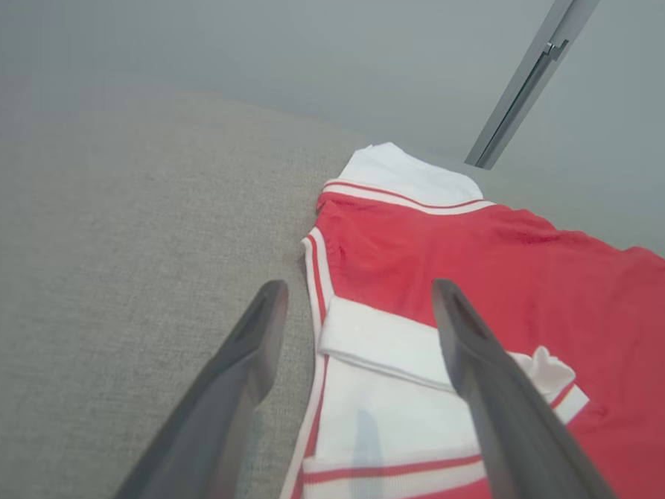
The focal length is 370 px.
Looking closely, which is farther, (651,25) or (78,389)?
(651,25)

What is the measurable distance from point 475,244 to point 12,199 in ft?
0.974

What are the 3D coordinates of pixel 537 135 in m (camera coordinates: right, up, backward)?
(0.419, 0.235, -0.711)

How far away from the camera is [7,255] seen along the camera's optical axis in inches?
7.15

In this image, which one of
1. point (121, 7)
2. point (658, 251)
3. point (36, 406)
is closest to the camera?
point (36, 406)

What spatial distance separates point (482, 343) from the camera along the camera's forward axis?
7.4cm

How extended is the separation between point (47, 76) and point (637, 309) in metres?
0.544

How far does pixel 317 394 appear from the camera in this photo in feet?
0.527

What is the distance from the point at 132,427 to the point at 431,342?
0.452 ft

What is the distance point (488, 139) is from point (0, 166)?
731 mm

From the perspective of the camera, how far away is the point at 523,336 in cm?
21.9

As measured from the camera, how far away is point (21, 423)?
0.135 m

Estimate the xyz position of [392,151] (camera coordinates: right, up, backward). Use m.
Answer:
(0.060, 0.097, -0.359)

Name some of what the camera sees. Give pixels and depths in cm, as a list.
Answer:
- garment (560, 329): 23.3 cm

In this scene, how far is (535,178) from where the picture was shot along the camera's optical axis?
771 millimetres

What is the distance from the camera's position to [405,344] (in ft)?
0.592

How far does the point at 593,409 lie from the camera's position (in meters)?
0.195

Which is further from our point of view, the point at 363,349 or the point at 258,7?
the point at 258,7
